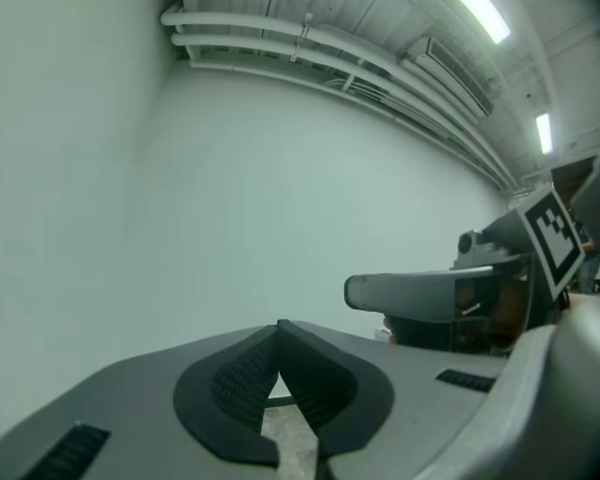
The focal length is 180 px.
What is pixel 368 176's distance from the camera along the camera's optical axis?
4.218 feet

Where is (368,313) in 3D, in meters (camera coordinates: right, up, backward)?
(0.484, -0.507, -1.188)

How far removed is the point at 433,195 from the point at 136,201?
2.358 meters

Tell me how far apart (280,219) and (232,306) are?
562 mm

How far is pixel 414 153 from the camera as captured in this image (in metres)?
1.525

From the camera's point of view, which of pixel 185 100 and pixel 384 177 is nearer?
pixel 185 100

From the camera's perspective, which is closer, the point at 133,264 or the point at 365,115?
the point at 133,264

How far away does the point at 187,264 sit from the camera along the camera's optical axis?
2.748ft

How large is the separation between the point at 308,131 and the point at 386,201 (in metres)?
0.768

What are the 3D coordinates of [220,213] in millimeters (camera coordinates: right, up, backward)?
(-434, 149, -919)

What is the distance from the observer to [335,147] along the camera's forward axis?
1.211m

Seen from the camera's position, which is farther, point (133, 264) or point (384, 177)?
point (384, 177)

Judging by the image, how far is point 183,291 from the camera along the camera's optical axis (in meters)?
0.819

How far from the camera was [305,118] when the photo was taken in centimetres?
115.5

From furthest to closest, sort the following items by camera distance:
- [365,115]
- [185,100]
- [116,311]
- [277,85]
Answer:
[365,115] > [277,85] > [185,100] > [116,311]

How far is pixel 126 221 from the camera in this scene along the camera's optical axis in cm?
72.5

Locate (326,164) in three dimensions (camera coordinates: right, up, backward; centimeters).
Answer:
(19.0, 51.3, -117.2)

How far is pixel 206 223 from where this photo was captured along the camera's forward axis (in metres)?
0.888

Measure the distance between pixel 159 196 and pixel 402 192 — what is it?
5.684 ft

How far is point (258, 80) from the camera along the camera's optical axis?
41.91 inches

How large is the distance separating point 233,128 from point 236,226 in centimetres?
64.2

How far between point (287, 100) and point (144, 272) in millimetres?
1476

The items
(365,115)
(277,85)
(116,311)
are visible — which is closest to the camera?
(116,311)
